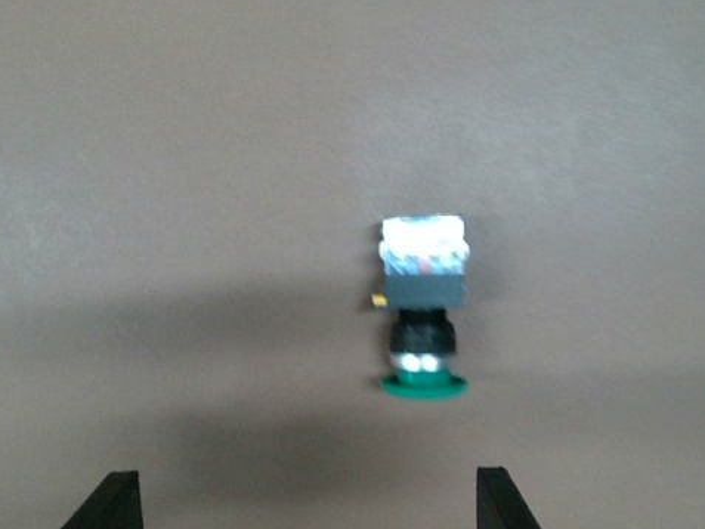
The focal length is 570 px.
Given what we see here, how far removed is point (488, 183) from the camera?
260 millimetres

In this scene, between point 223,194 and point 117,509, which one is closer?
point 117,509

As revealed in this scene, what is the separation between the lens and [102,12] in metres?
0.27

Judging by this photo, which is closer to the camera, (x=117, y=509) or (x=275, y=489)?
(x=117, y=509)

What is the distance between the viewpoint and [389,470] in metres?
0.27

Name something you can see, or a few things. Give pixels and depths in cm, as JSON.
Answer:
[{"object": "button", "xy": [421, 312], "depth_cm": 24.3}]

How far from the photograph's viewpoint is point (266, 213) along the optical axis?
0.27 meters

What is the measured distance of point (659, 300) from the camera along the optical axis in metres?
0.26

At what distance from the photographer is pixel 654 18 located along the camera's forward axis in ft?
0.82

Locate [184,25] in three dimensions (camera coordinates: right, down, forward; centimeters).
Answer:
(-7.9, -11.2, 26.8)

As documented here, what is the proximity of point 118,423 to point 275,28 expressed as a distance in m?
0.21

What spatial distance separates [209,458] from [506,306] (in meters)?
0.16

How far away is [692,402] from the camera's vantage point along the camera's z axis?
0.847 feet

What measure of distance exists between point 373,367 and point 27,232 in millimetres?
184

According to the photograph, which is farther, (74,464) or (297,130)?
(74,464)

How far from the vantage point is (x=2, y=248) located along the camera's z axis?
284mm

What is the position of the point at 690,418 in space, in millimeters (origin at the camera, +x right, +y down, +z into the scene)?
(154, 70, 259)

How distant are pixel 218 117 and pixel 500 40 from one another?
13.3 cm
